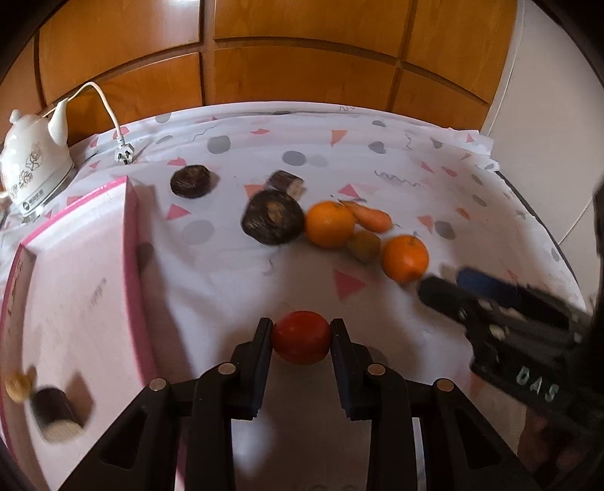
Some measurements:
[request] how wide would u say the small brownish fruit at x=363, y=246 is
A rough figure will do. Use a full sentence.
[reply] In reality, the small brownish fruit at x=363, y=246 is 3 cm wide.
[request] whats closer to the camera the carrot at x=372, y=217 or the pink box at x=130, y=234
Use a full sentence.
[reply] Comparing the carrot at x=372, y=217 and the pink box at x=130, y=234, the smaller distance from the camera belongs to the pink box.
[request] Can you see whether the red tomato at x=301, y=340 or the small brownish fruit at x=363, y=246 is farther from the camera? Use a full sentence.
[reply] Looking at the red tomato at x=301, y=340 and the small brownish fruit at x=363, y=246, the one further back is the small brownish fruit.
